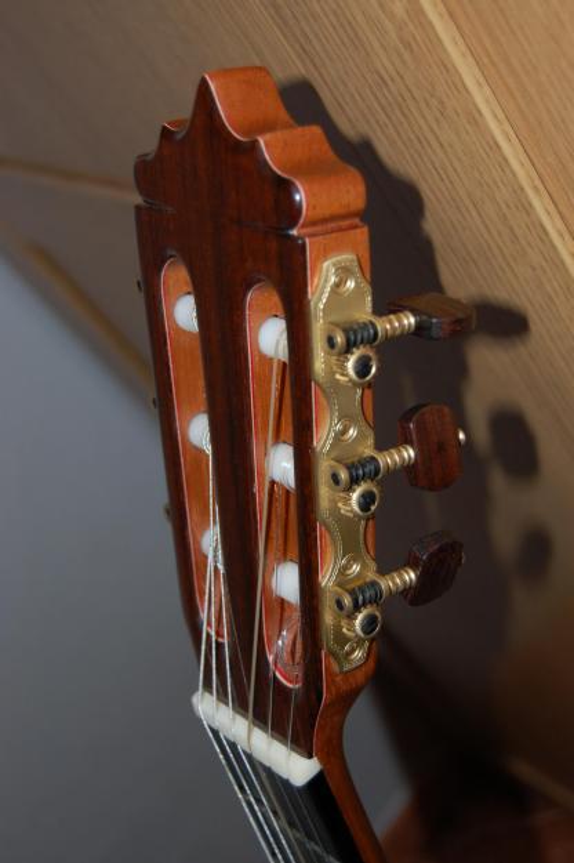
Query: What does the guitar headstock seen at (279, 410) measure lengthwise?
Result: ~19.5 cm
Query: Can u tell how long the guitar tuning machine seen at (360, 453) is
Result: ~11.0 cm
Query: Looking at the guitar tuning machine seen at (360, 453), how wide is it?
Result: ~3.9 cm
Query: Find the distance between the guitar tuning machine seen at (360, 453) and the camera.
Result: ~46.8 cm
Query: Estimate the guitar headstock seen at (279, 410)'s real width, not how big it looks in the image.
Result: ~8.0 cm
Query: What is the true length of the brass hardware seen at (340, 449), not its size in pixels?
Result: ~11.1 cm
